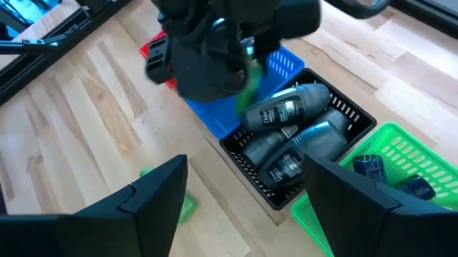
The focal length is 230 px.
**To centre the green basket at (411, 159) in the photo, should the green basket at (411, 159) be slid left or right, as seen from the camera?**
left

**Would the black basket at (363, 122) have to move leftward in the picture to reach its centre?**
yes

